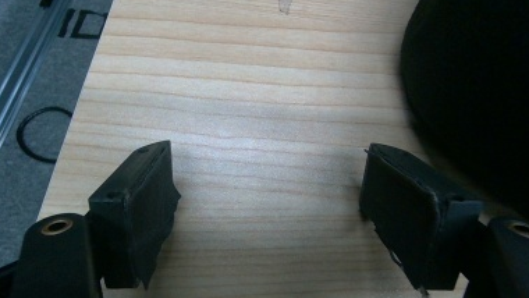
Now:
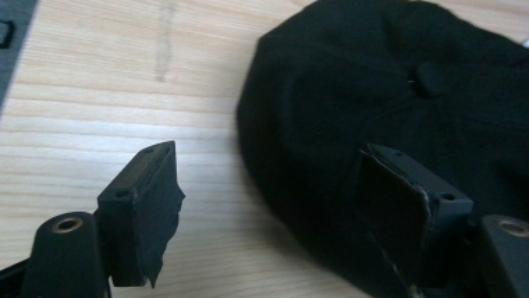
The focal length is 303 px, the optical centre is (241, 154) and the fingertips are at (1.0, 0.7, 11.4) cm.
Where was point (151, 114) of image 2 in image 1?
[275, 54]
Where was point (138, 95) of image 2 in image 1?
[257, 30]
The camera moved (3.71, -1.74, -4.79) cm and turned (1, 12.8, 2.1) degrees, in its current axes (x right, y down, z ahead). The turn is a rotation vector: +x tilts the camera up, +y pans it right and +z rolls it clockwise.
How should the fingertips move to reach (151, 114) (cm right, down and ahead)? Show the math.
Match in image 1: (275, 54)
Lens distortion: small
With the camera's turn undone = (275, 54) rotated by (-1, -12.8, -2.1) degrees = (203, 60)
Shift in y = 60 - 114 = -54 px
Pixels from centre = 60 - 154 = -94 px
Depth = (focal length * move down - pixels from centre * move ahead) / shift = (303 * (-1.74) - (-94) * (-4.79)) / (-54) = (-527.22 - 450.26) / (-54) = -977.48 / (-54) = 18.1 cm
Right of the camera = (x - centre x) * depth / focal length = (151 - 241) * 18.1 / 303 = -5.4 cm
Down from the camera = (y - centre y) * depth / focal length = (114 - 154) * 18.1 / 303 = -2.4 cm
Offset = (right, down, depth) - fingertips = (-5.4, -2.4, 18.1) - (1.0, 0.7, 11.4) = (-6.4, -3.1, 6.7) cm
Between the fingers? no
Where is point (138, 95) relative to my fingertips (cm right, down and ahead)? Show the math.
Match in image 1: (257, 30)
Lens distortion: small
With the camera's turn undone = (257, 30) rotated by (-1, -12.8, -2.1) degrees = (184, 35)
Shift in y = 35 - 95 = -60 px
Pixels from centre = 35 - 154 = -119 px
Depth = (focal length * move down - pixels from centre * move ahead) / shift = (303 * (-1.74) - (-119) * (-4.79)) / (-60) = (-527.22 - 570.01) / (-60) = -1097.23 / (-60) = 18.3 cm
Right of the camera = (x - centre x) * depth / focal length = (138 - 241) * 18.3 / 303 = -6.2 cm
Down from the camera = (y - centre y) * depth / focal length = (95 - 154) * 18.3 / 303 = -3.6 cm
Offset = (right, down, depth) - fingertips = (-6.2, -3.6, 18.3) - (1.0, 0.7, 11.4) = (-7.2, -4.3, 6.9) cm
Between the fingers? no
